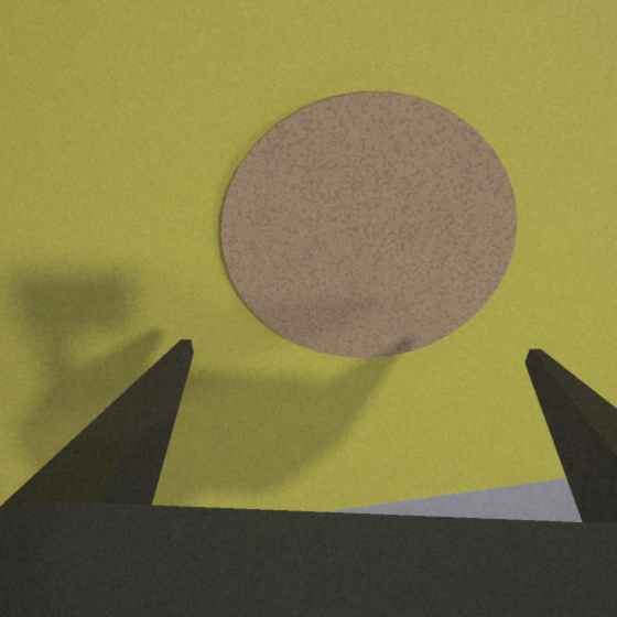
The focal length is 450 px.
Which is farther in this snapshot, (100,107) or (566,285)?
(566,285)

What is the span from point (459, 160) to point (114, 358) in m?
0.168

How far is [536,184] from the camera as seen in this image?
146 millimetres

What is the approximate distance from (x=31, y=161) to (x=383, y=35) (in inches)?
4.85

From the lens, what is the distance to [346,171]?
0.145m

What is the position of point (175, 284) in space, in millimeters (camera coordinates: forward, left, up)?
(181, 53, 10)

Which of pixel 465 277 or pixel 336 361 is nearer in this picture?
pixel 465 277

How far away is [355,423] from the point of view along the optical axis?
0.221 metres

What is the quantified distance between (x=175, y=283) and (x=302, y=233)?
58 millimetres

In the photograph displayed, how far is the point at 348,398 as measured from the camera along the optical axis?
211 millimetres

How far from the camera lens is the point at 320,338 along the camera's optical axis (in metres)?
0.186

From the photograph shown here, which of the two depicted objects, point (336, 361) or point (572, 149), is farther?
point (336, 361)

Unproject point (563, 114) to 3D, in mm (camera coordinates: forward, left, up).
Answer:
(134, -76, 58)

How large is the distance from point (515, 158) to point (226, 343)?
0.431 ft

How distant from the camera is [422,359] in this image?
0.194 m

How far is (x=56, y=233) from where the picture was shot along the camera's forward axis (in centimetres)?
17.1

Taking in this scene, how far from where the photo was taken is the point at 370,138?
138mm

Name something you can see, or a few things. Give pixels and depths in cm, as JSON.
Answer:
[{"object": "coaster", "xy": [369, 224], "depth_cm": 15.5}]
